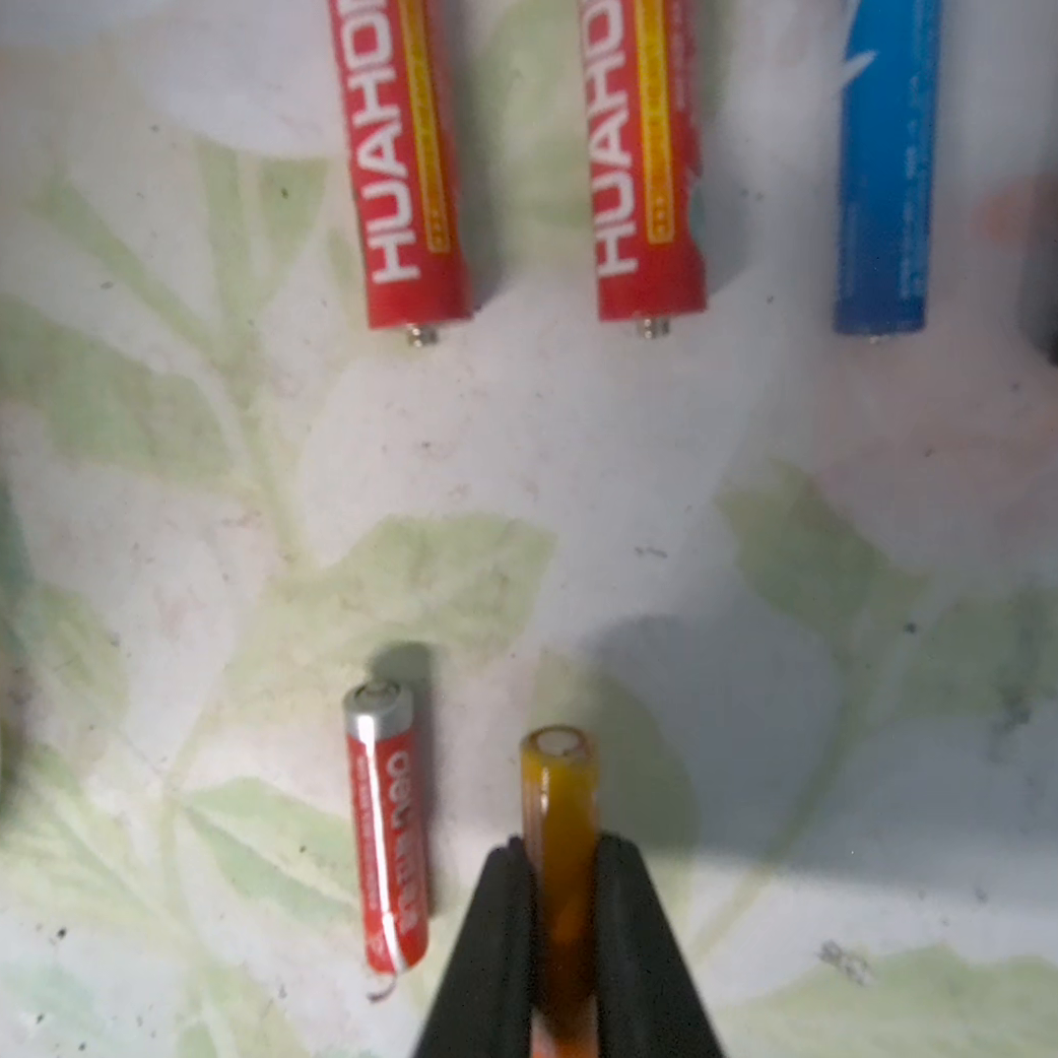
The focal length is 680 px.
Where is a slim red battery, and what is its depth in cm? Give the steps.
Pixel: (385, 778)
Endpoints: (378, 681), (404, 969)
Apparent span = sqrt((404 - 378)**2 + (969 - 681)**2) = 289 px
Actual span ~ 4.4 cm
Depth = focal length * actual span / apparent span = 680 * 4.4 / 289 = 10.4 cm
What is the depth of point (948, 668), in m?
0.10
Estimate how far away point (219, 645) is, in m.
0.11
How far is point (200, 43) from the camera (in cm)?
9.1
